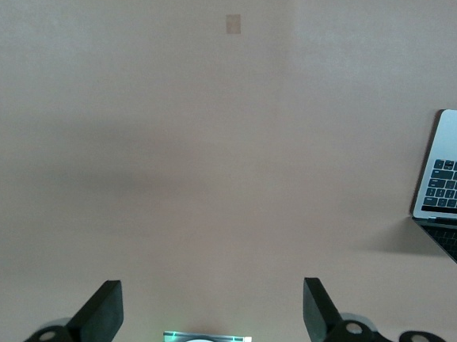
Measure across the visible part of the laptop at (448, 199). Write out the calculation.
Actual size: about 25.2 cm
Edge pixels: (448, 109), (448, 254)
Apparent size = 254 - 109 = 145 px
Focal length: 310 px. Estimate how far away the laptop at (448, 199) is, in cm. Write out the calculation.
Distance = focal length * actual size / apparent size = 310 * 25.2 / 145 = 53.9 cm
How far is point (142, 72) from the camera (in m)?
0.528
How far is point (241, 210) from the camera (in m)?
0.599
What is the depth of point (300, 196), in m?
0.591
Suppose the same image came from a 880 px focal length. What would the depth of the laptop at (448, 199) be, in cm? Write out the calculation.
Distance = focal length * actual size / apparent size = 880 * 25.2 / 145 = 152.9 cm
